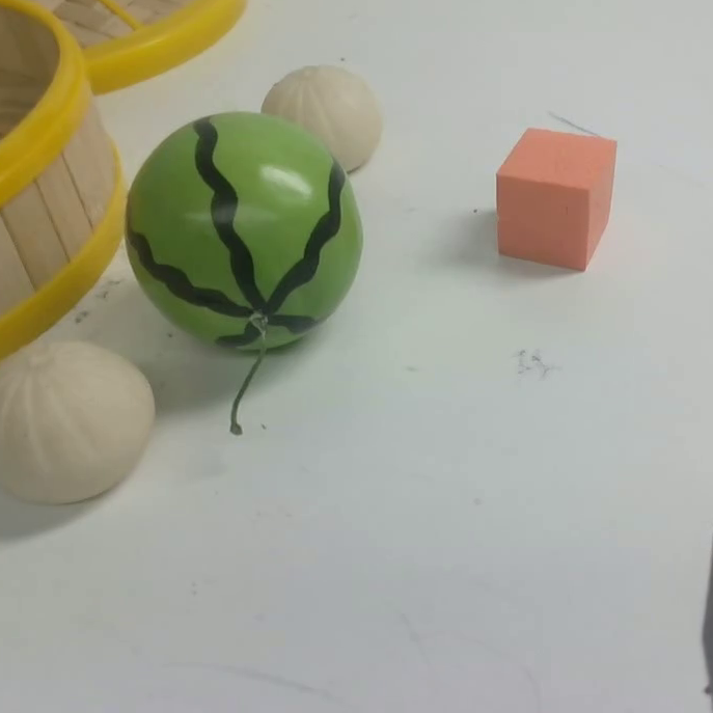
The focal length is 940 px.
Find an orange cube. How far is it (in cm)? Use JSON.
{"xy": [555, 174], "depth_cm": 32.4}
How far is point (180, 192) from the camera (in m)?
0.272
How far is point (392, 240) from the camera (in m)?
0.361
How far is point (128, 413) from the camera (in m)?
0.272
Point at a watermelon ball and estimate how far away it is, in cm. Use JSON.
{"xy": [242, 218], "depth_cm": 27.1}
